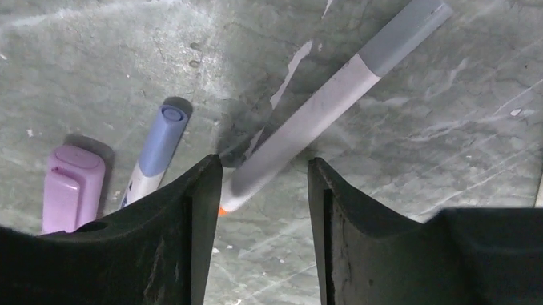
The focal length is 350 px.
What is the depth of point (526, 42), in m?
0.118
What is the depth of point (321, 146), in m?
0.147
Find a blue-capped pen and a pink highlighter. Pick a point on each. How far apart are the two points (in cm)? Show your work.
Blue-capped pen: at (170, 119), depth ~ 13.6 cm
Pink highlighter: at (74, 176), depth ~ 14.6 cm
Difference across the image ~ 5.0 cm
Depth difference = 14.6 - 13.6 = 1.0 cm
Distance = sqrt(difference across the image**2 + depth difference**2) = sqrt(5.0**2 + 1.0**2) = 5.1 cm
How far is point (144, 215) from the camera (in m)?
0.087
